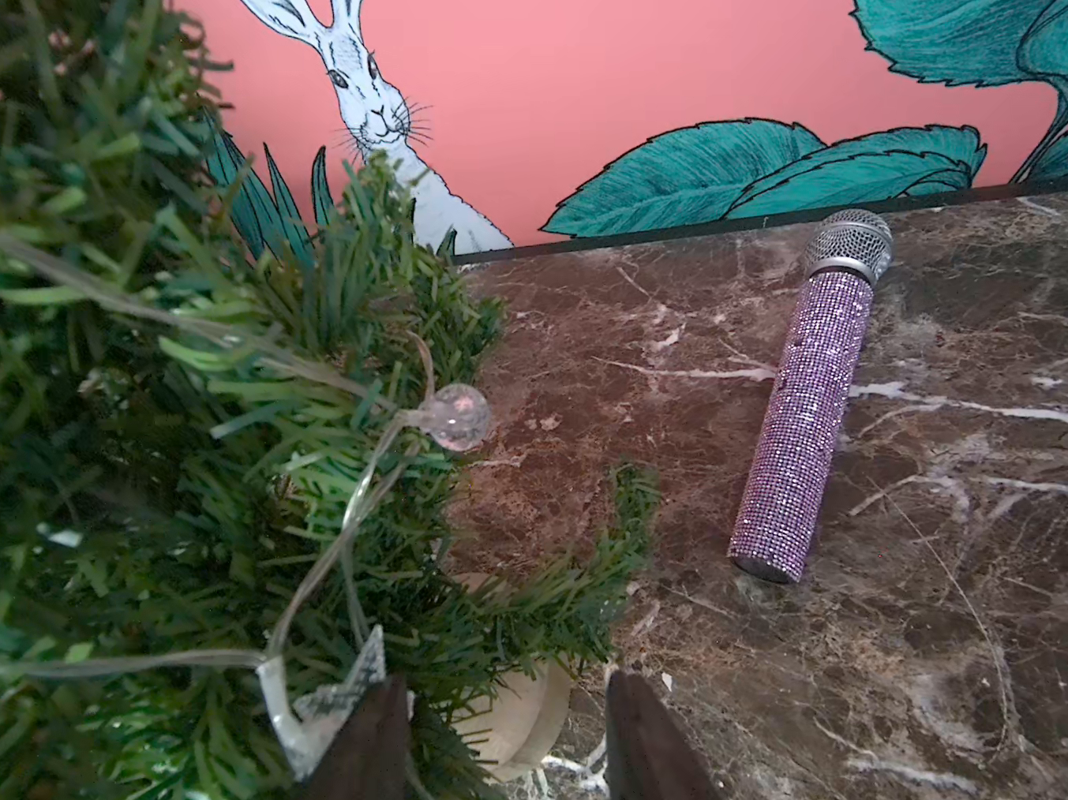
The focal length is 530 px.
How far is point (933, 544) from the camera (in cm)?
27.9
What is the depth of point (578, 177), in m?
0.476
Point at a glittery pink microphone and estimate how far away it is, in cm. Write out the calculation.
Pixel: (848, 252)
Endpoints: (757, 576), (860, 209)
Apparent size = √((860 − 757)² + (576 − 209)²) = 381 px
Real size ≈ 22.9 cm
Depth = focal length × real size / apparent size = 530 × 22.9 / 381 = 31.9 cm
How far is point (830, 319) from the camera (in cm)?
31.8
